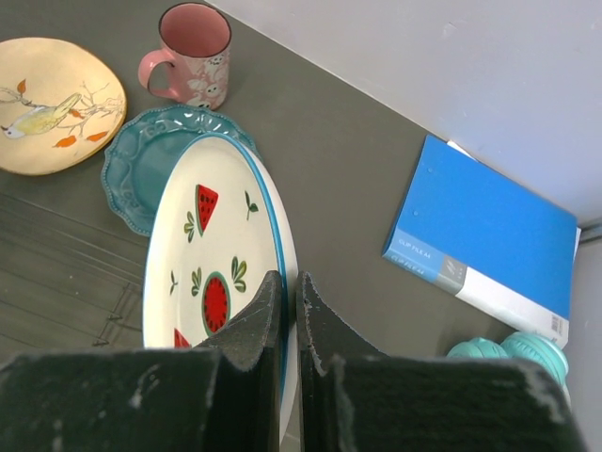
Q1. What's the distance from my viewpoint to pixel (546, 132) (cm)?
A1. 54.4 cm

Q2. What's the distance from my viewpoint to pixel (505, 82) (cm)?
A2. 50.9 cm

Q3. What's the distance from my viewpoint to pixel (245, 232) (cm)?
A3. 19.3 cm

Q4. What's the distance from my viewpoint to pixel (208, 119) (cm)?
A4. 52.5 cm

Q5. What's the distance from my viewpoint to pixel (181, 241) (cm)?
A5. 27.0 cm

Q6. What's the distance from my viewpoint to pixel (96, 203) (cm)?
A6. 47.1 cm

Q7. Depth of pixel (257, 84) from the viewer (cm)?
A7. 58.6 cm

